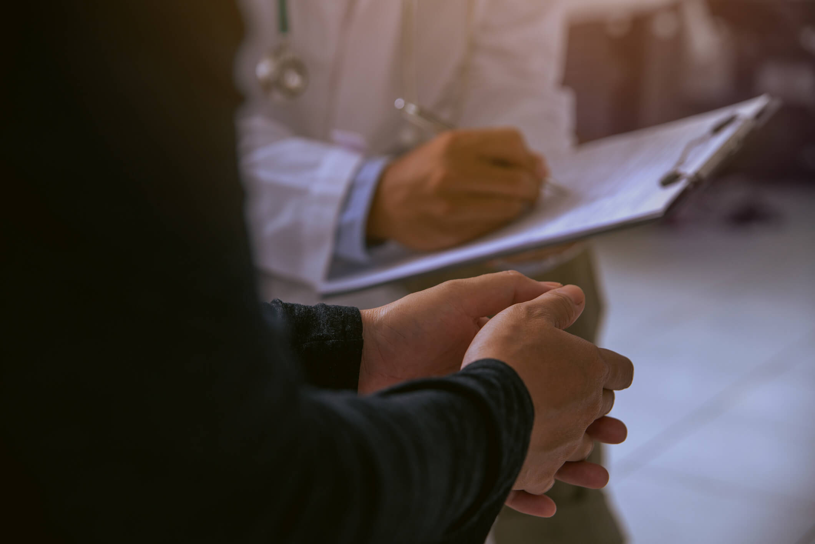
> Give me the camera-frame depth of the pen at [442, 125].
Roughly 52.7 centimetres.
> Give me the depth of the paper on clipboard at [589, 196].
Roughly 47.5 centimetres.
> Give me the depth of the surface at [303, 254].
Roughly 52.6 centimetres.
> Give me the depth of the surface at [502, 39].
Roughly 61.4 centimetres.
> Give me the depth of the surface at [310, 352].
Roughly 36.5 centimetres.
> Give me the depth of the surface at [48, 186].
Roughly 23.6 centimetres.
